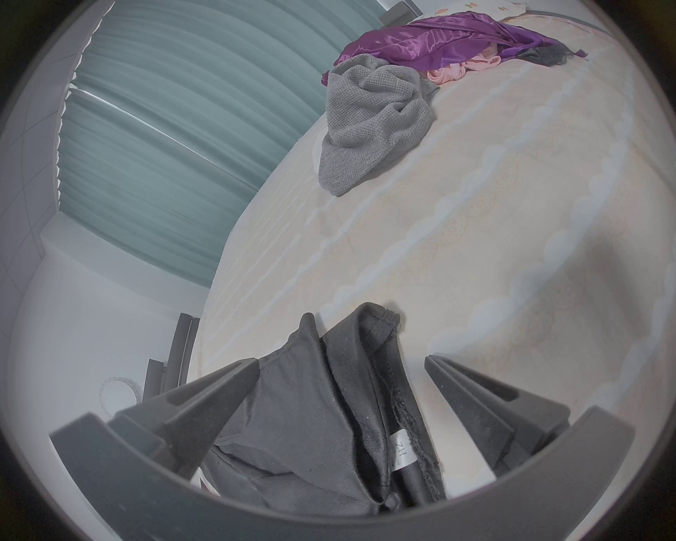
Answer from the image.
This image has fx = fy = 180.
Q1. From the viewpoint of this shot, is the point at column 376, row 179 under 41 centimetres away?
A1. Yep

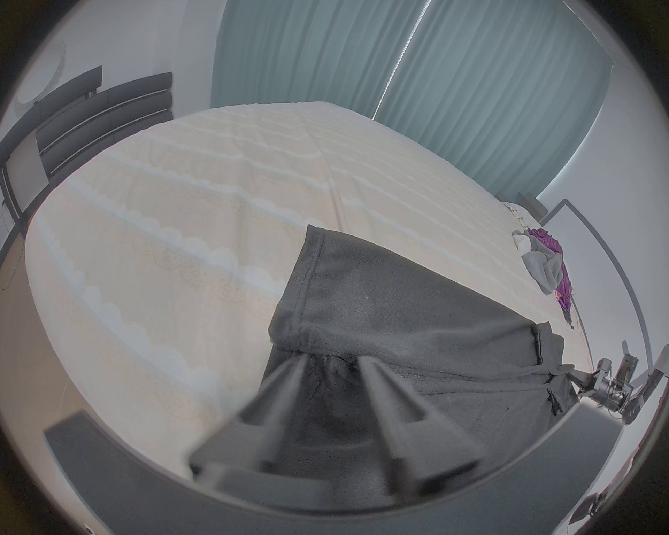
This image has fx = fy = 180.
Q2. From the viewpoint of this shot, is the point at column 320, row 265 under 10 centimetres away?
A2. Nope

